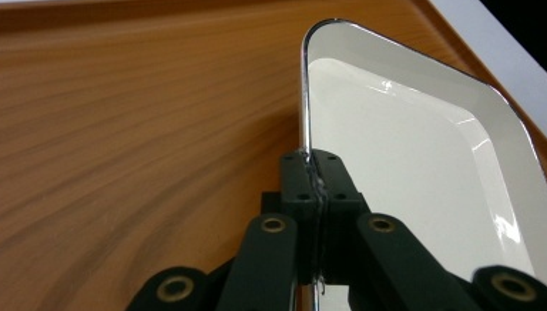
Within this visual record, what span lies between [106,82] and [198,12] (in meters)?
0.07

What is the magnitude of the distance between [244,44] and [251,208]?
100mm

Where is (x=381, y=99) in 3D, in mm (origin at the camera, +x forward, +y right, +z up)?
(167, 59, 31)

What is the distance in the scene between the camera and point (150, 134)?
13.5 cm

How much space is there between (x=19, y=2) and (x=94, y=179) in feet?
0.27

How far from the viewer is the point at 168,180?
0.426 feet

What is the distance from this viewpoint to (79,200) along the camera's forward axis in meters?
0.11

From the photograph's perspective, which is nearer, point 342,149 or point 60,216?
point 60,216

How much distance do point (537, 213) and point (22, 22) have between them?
0.26 meters

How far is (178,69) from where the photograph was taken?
0.515ft

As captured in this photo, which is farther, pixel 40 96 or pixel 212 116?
pixel 212 116

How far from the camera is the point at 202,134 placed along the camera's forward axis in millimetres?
146

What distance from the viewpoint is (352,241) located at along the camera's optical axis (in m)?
0.07

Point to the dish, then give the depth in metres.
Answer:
(420, 169), 0.161 metres

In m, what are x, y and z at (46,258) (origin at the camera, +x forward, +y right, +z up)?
(0.102, -0.074, -0.034)

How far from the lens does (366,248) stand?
0.06 meters

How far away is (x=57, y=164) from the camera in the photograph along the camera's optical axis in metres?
0.12

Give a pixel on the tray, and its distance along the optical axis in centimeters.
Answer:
(123,126), 13.2 centimeters
